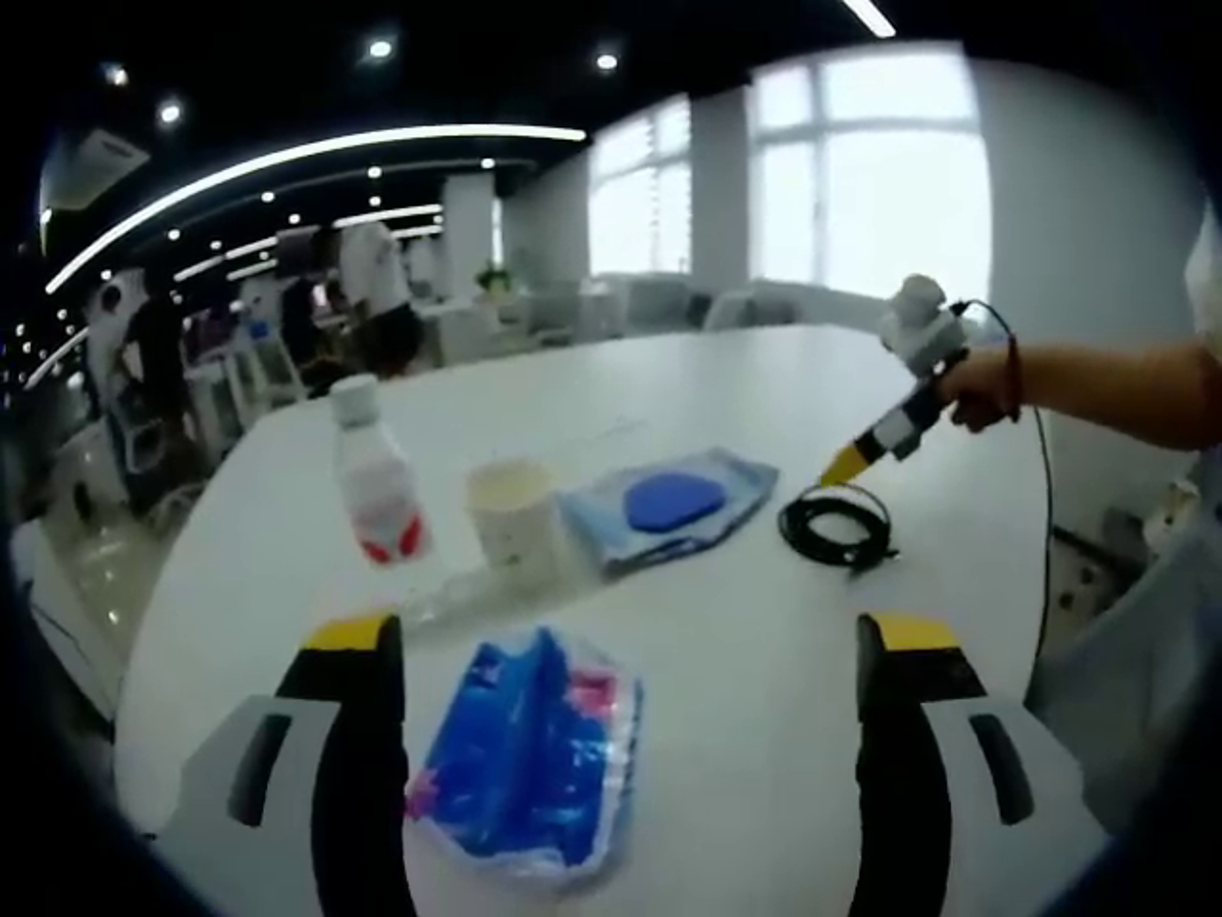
The paper cup is staying where it is; to get the blue plastic bag near (524, 784) there, must it go farther from the camera or closer to it?
=> farther
To be placed on the paper cup, does the blue plastic bag near (524, 784) have to go down or up in the frame?
=> up
Must the plastic bottle go left or right to be in the horizontal centre of the picture?
=> right
To reach the blue plastic bag near (524, 784), which vertical direction in the picture must the plastic bottle travel?
=> down
